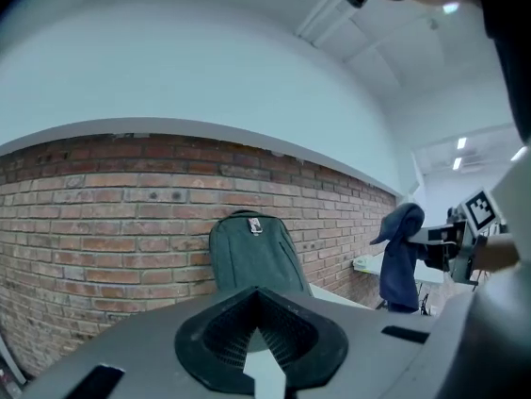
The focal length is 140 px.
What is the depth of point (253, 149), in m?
0.619
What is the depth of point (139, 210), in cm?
42.8
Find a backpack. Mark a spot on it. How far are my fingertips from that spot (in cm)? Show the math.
Where the fingertips would meet: at (263, 284), depth ≈ 11.0 cm
Backpack: at (251, 248), depth ≈ 43.0 cm
Ahead = object depth - fingertip depth = 43.0 - 11.0 = 32.0 cm
Right of the fingertips ≈ -1.3 cm
Down from the fingertips ≈ 3.8 cm
Straight-line distance = √(ahead² + right² + down²) = √(32.0² + (-1.3)² + 3.8²) = 32.3 cm
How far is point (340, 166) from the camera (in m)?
0.734
